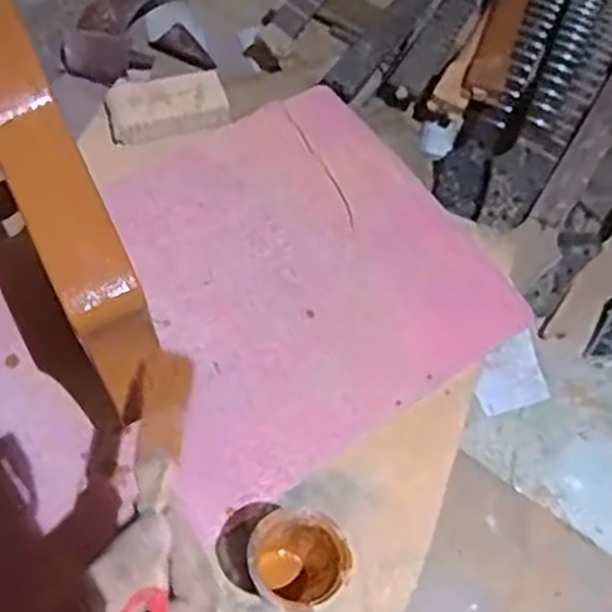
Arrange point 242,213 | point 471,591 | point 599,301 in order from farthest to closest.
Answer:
point 599,301
point 471,591
point 242,213

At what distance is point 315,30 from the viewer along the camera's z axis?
1376 mm

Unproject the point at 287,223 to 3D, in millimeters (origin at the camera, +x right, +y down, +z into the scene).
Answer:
(-19, -79, 761)

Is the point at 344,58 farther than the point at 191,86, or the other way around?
the point at 344,58

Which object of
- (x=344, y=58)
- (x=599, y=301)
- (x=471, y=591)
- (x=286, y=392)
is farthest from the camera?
(x=344, y=58)

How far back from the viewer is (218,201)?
0.765 metres

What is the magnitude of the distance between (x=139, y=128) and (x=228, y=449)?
1.109 ft

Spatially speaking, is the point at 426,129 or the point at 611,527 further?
the point at 426,129

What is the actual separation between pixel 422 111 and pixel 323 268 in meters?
0.695

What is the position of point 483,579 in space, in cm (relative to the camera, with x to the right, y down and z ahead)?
(22.6, 35.4, 104.2)

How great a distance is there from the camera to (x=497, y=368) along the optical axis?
1.191 meters

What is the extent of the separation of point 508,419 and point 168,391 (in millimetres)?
822

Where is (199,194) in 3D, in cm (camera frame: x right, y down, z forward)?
(-10.5, -10.9, 76.5)

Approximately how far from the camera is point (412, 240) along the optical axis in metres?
0.769

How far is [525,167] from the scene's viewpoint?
4.120 feet

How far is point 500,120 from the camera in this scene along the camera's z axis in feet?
4.241

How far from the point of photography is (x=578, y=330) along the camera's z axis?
47.94 inches

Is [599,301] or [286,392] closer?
[286,392]

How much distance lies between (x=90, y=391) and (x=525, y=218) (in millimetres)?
787

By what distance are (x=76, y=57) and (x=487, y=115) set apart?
0.686m

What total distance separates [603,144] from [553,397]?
0.414 m

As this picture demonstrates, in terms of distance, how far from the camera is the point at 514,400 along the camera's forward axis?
3.859 ft

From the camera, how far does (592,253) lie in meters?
1.231
